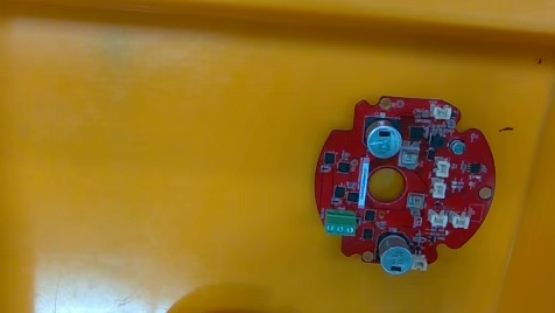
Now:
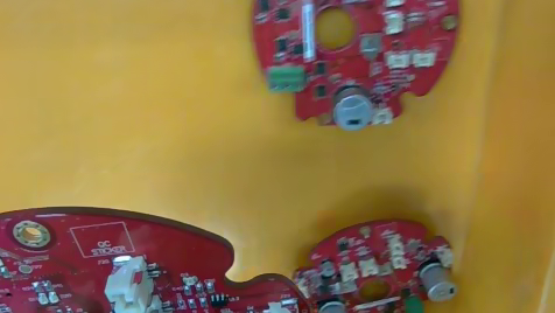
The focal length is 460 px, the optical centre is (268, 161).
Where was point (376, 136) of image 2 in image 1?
[408, 274]
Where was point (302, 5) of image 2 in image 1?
[361, 163]
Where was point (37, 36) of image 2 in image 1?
[129, 158]
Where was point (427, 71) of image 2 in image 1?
[462, 231]
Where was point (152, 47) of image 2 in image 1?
[226, 179]
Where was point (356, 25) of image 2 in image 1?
[405, 185]
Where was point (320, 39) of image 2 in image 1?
[371, 191]
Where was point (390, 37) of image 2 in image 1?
[432, 199]
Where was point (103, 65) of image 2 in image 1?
[180, 189]
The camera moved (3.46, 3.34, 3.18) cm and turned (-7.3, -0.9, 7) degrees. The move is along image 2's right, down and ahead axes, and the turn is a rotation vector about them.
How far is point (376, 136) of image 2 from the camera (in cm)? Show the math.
Same point in image 1: (408, 274)
Lens distortion: small
Corrected for the turn = (408, 274) rotated by (7.3, 0.9, -7) degrees = (422, 196)
Parallax in y = 196 - 136 = 60 px
Pixels from centre = 196 - 161 = 35 px
Depth = (focal length · move down - pixels from centre · move ahead) / parallax = (460 · 3.34 - 35 · 3.18) / 60 = (1536.4 - 111.3) / 60 = 1425.1 / 60 = 23.8 cm
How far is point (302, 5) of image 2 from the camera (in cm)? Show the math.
Same point in image 1: (361, 163)
Lens distortion: small
Corrected for the turn = (361, 163) rotated by (7.3, 0.9, -7) degrees = (365, 92)
Parallax in y = 92 - 5 = 87 px
Pixels from centre = 92 - 161 = -69 px
Depth = (focal length · move down - pixels from centre · move ahead) / parallax = (460 · 3.34 - (-69) · 3.18) / 87 = (1536.4 - (-219.42)) / 87 = 1755.82 / 87 = 20.2 cm
